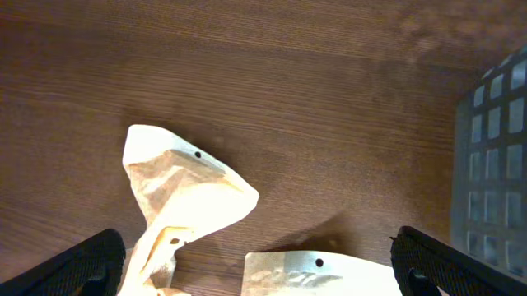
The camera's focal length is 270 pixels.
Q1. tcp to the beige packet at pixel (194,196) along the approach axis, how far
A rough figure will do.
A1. Depth-wise, along the approach, the beige packet at pixel (194,196) lies in front of the fingers by 14 cm.

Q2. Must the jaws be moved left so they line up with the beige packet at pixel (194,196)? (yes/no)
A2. yes

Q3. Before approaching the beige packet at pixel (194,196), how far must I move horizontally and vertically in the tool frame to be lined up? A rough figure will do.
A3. The sideways and vertical offset from the gripper's axis to the beige packet at pixel (194,196) is 7 cm to the left and 8 cm down.

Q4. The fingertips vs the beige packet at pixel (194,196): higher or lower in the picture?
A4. The fingertips are lower in the picture.

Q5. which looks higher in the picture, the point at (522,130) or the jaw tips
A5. In the picture, the point at (522,130) appears higher than the jaw tips.

